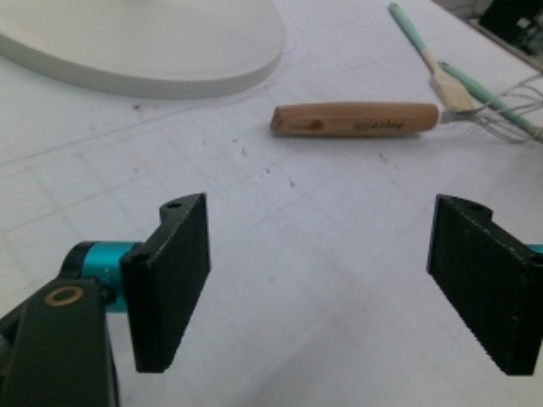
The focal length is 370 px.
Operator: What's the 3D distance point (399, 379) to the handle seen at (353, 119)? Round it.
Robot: 14 centimeters
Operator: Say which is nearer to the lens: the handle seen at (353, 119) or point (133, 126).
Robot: Point (133, 126)
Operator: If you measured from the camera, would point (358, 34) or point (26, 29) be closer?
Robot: Point (26, 29)
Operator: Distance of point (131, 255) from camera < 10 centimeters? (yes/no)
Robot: Yes
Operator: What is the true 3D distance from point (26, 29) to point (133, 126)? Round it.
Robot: 7 centimeters
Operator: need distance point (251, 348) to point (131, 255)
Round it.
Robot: 8 centimeters
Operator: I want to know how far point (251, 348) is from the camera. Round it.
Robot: 13 centimeters
